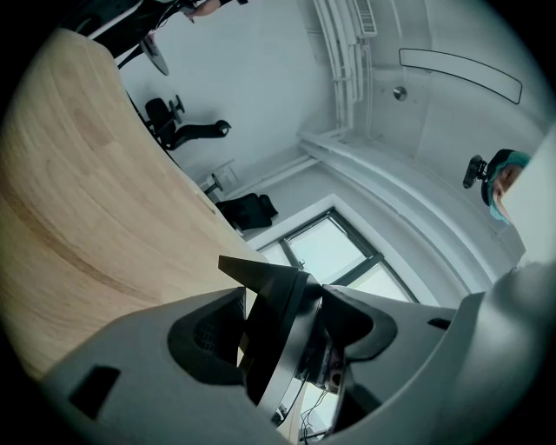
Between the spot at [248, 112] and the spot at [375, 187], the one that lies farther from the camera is the spot at [248, 112].
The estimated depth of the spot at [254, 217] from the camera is 1.62 metres.
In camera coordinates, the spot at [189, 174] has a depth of 1.72 metres.
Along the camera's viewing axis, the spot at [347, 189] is 1.72 metres out.
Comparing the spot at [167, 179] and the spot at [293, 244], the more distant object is the spot at [293, 244].
